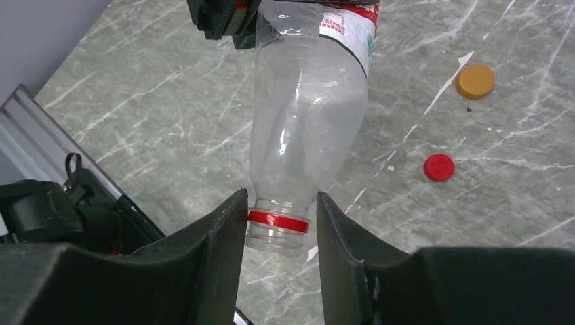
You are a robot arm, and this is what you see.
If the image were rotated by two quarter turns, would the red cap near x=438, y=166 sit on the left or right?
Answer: left
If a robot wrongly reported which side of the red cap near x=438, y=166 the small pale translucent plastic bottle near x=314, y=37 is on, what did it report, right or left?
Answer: right
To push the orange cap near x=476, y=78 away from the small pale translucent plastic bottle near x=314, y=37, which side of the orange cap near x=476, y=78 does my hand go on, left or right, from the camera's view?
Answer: left
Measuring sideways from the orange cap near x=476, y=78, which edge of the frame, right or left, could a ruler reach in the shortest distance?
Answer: right
